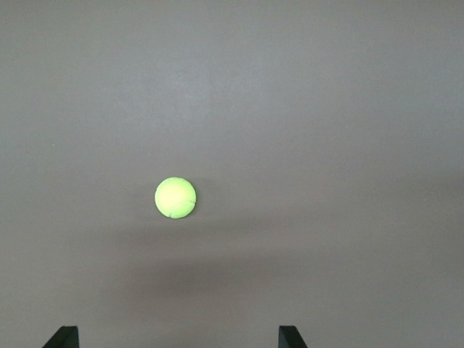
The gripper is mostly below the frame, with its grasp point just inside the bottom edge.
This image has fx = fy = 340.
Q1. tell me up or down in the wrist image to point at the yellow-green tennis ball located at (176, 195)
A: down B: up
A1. B: up

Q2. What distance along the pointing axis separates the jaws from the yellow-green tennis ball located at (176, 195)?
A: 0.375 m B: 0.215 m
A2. A: 0.375 m

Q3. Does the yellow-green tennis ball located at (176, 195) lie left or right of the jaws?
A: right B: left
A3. B: left

